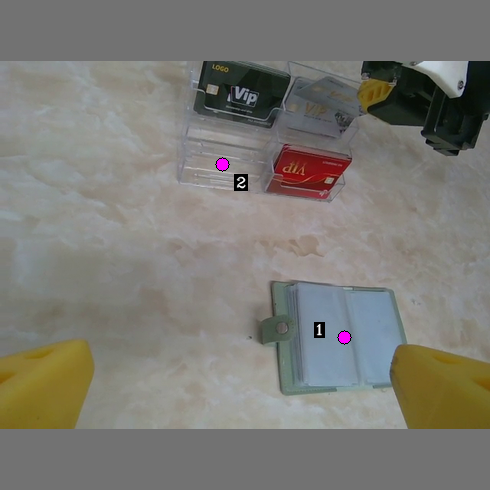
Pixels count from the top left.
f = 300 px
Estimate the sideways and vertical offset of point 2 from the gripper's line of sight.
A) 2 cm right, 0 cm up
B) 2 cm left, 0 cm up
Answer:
B
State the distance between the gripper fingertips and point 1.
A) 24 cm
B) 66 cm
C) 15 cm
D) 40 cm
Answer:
A
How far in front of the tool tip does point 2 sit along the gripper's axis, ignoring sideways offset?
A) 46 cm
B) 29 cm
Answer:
B
